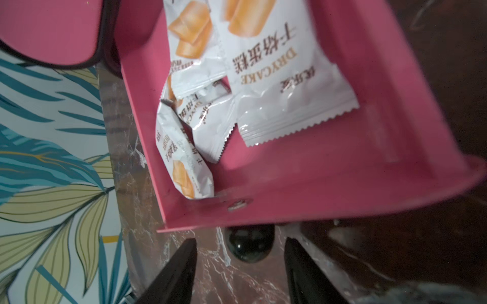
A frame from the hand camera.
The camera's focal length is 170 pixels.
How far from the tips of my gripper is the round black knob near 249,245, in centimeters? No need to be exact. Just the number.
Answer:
1
